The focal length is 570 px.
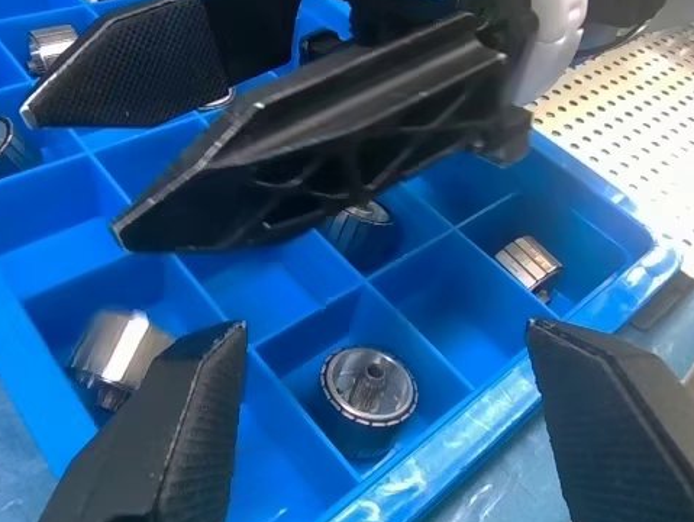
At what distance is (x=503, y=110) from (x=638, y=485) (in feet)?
0.281

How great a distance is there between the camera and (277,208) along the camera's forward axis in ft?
0.349

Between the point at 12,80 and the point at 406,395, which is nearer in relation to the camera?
the point at 406,395

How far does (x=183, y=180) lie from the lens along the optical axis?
0.095 metres

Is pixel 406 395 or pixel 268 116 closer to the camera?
pixel 268 116

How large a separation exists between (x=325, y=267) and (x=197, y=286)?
0.169ft

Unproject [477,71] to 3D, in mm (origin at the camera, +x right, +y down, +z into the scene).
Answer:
(26, -37, 114)

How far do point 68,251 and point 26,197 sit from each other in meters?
0.026

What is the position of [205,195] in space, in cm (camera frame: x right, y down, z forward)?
(-2.5, -1.1, 9.8)

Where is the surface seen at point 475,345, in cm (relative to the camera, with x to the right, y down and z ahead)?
(5.2, 3.5, 23.0)

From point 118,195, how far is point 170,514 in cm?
17.7

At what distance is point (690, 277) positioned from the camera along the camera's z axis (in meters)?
0.266

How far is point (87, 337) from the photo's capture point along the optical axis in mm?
173

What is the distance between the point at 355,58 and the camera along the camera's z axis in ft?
0.348

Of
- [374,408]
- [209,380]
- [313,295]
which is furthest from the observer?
[313,295]

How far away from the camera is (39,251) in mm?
224

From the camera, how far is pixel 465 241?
0.232 metres

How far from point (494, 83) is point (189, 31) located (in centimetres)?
7.7

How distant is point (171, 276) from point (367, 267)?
85 mm

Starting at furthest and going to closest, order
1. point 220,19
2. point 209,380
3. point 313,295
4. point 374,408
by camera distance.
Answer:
1. point 313,295
2. point 374,408
3. point 220,19
4. point 209,380

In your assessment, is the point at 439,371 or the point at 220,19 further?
the point at 439,371

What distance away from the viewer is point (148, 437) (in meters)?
0.066

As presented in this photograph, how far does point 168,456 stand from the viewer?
64 millimetres
